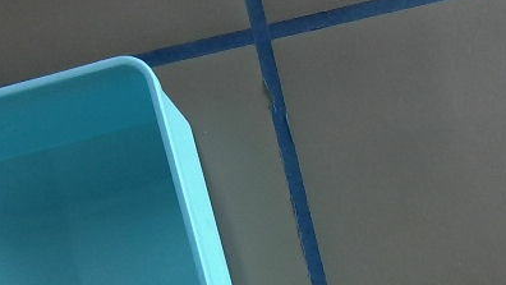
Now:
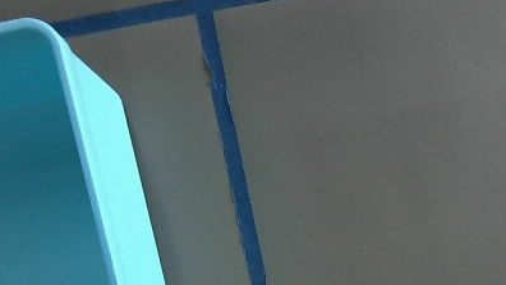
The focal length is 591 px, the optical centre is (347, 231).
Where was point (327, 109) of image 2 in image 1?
[379, 126]
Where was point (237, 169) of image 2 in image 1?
[297, 185]
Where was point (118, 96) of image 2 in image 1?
[187, 122]
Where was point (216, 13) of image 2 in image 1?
[274, 42]
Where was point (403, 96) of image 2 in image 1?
[449, 111]
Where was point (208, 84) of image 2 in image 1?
[269, 108]
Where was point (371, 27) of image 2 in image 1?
[417, 48]
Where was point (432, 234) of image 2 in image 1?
[482, 239]
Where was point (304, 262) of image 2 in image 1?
[363, 270]
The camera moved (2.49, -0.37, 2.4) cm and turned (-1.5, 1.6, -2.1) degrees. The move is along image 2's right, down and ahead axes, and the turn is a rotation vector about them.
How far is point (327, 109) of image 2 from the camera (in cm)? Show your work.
Match in image 1: (379, 126)
Lens distortion: small
Corrected for the turn = (379, 126) rotated by (1.5, -1.6, 2.1) degrees = (367, 111)
Shift in x = 367 - 327 = 40 px
Pixels from centre = 367 - 347 = 20 px
Depth = (focal length · move right - pixels from centre · move ahead) / shift = (591 · 2.49 - 20 · 2.4) / 40 = (1471.59 - 48) / 40 = 1423.59 / 40 = 35.6 cm
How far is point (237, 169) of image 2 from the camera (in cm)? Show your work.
Match in image 1: (297, 185)
Lens distortion: small
Corrected for the turn = (297, 185) rotated by (1.5, -1.6, 2.1) degrees = (282, 167)
Shift in x = 282 - 237 = 45 px
Pixels from centre = 282 - 347 = -65 px
Depth = (focal length · move right - pixels from centre · move ahead) / shift = (591 · 2.49 - (-65) · 2.4) / 45 = (1471.59 - (-156)) / 45 = 1627.59 / 45 = 36.2 cm
